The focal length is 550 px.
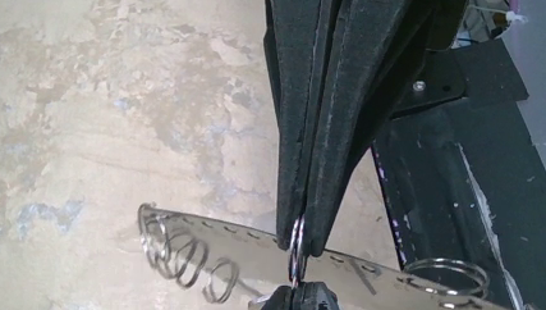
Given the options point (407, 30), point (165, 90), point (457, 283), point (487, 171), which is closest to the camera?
point (407, 30)

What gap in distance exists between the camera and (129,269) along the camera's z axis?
409 mm

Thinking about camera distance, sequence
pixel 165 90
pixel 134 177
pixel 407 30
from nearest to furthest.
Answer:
pixel 407 30 < pixel 134 177 < pixel 165 90

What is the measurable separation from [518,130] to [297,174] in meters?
0.31

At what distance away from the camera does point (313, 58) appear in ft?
0.42

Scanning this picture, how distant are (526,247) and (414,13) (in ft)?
0.81

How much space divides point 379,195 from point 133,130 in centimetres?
22.3

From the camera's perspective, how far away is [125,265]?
0.41 m

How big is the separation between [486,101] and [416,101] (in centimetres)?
5.3

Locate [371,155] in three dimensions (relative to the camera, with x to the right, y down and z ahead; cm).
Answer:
(7.5, 0.1, 41.3)

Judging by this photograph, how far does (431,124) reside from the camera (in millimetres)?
409

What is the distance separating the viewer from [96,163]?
18.77 inches

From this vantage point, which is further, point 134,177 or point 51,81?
point 51,81

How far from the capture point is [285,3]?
0.12 m

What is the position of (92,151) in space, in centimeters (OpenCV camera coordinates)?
(-15.1, -0.2, 48.5)

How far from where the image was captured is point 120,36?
562 millimetres

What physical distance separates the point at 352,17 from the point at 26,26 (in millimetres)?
566

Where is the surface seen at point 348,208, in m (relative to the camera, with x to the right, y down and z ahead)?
(0.055, 0.038, 0.392)

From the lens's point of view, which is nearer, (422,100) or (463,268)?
(463,268)

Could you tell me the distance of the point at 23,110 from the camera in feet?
1.76

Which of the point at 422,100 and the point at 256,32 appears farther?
the point at 256,32

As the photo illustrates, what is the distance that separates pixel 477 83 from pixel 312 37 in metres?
0.33

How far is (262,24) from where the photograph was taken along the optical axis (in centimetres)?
52.4
